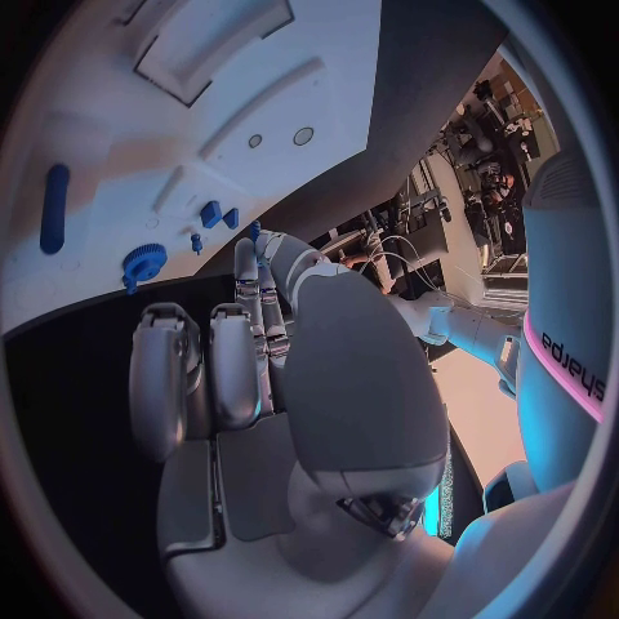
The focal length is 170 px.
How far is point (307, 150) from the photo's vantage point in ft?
0.555

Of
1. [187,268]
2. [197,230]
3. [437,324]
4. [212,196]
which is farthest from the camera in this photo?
[437,324]

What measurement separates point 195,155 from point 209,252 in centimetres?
21.9

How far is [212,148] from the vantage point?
10.8 cm

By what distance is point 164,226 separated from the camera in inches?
6.09

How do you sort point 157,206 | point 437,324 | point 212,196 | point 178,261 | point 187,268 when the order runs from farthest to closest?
point 437,324 → point 187,268 → point 178,261 → point 212,196 → point 157,206

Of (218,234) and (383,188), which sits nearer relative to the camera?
(218,234)

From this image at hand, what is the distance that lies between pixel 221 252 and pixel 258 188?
0.626 ft

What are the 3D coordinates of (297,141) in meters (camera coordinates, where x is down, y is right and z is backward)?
(-0.138, -0.008, -0.146)

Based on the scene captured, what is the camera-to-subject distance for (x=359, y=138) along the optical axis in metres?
0.187

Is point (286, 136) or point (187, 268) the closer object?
point (286, 136)

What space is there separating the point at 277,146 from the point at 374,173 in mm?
276

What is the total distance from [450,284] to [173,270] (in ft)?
11.521

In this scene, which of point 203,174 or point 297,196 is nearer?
point 203,174

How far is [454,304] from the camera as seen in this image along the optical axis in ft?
1.202

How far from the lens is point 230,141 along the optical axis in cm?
10.9

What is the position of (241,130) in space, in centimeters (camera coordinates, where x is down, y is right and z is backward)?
(-11.4, -5.0, -10.6)

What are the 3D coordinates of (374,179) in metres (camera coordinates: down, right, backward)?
(-0.252, 0.170, -0.358)

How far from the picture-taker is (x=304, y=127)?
0.434 feet

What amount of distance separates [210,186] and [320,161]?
147mm

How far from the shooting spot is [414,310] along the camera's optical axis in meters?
0.391

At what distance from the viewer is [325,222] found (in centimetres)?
53.0

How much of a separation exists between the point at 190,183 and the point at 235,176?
0.047 m
